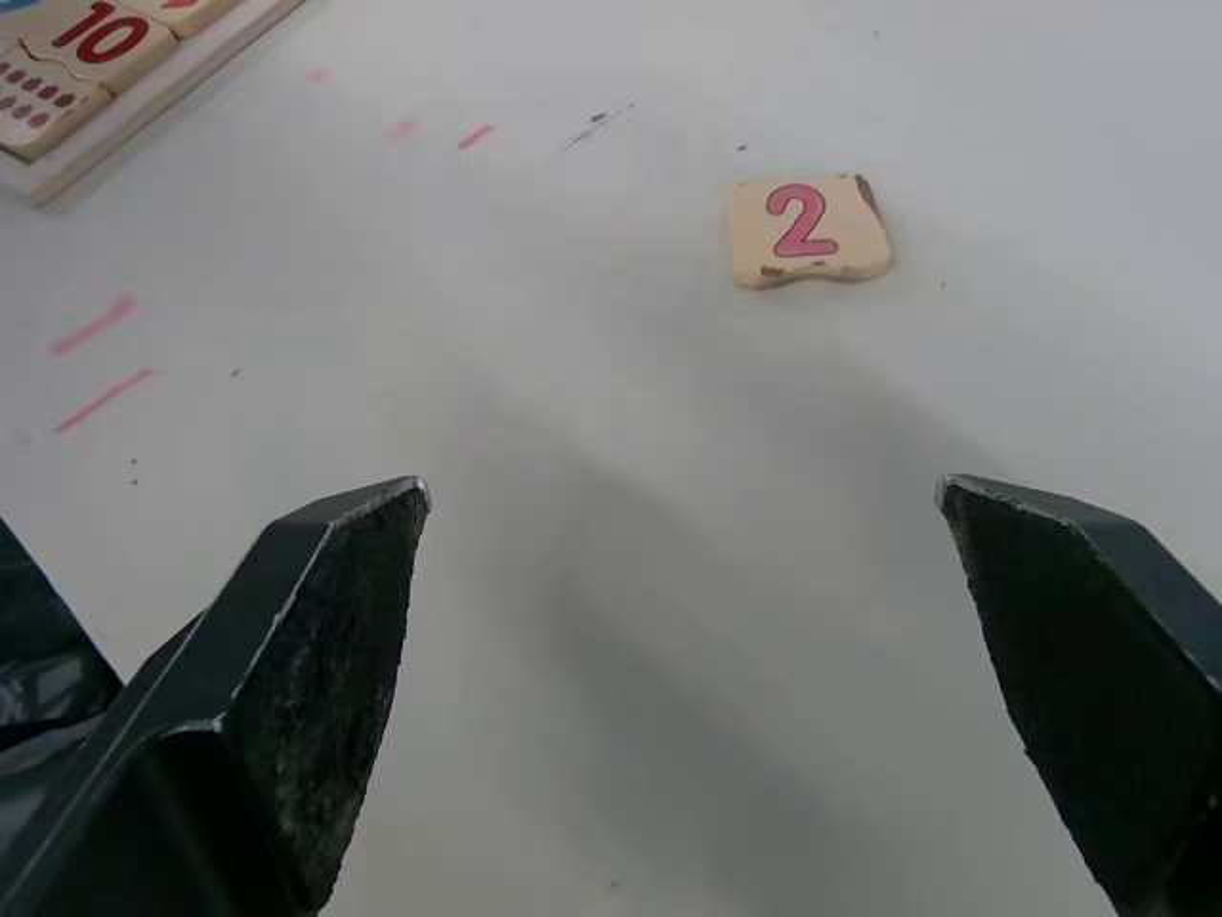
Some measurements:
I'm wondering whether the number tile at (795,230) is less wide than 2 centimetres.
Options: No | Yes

No

